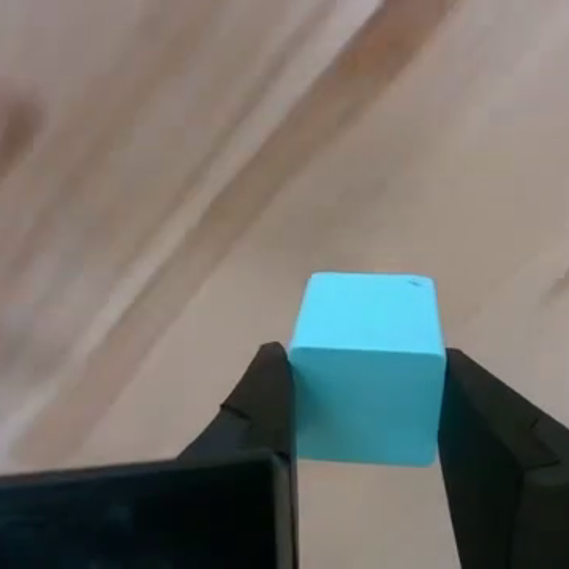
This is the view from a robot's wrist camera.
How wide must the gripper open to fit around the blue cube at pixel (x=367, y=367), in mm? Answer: 29 millimeters
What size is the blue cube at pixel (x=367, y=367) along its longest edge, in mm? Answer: 42 millimeters
